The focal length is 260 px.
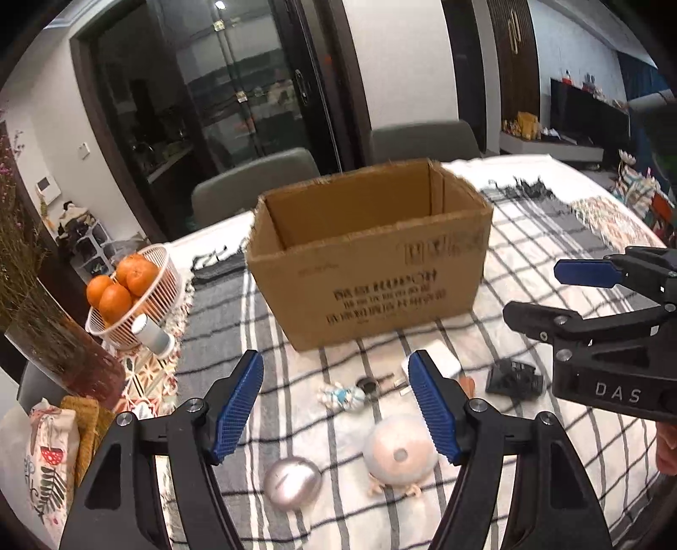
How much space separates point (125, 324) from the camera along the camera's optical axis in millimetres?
348

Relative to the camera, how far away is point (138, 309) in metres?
0.361

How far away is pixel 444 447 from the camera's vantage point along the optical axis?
70 mm

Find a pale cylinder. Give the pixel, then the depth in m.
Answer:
(152, 334), 0.336 m

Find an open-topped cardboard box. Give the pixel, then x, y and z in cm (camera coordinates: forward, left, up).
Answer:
[368,254], at (21.9, -2.8, 2.8)

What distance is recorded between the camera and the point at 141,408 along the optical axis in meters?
0.295

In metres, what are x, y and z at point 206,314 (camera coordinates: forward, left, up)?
(0.407, 0.221, -0.046)

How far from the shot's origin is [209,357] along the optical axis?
1.122 feet

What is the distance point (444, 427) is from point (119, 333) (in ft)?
1.681

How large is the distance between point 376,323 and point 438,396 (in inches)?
8.15

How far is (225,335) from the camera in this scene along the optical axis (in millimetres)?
366

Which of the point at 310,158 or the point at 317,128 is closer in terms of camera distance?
the point at 310,158

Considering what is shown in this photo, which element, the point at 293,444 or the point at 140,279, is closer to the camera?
the point at 293,444

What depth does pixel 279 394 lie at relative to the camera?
0.937ft

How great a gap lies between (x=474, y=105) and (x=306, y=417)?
3251mm

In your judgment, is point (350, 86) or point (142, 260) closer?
point (142, 260)

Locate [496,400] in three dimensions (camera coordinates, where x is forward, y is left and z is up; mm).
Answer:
(221, -173, -121)

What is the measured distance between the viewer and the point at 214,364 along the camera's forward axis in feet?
1.093

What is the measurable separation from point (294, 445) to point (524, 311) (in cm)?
24.7
